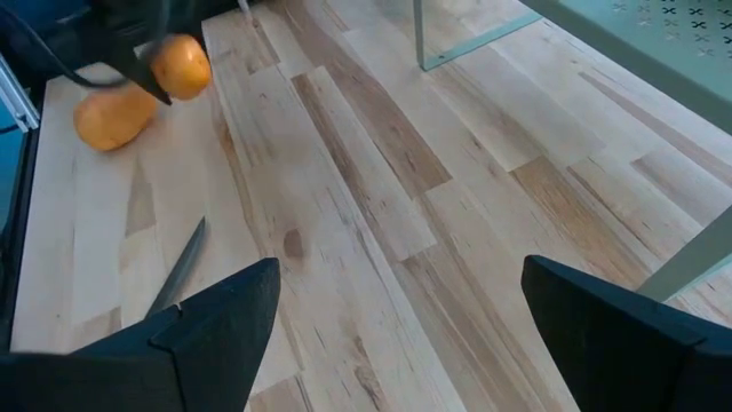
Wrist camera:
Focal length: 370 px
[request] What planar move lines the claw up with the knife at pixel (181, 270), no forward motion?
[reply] Left by 17.9 cm and down by 10.9 cm
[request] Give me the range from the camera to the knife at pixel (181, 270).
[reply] About 32.0 cm
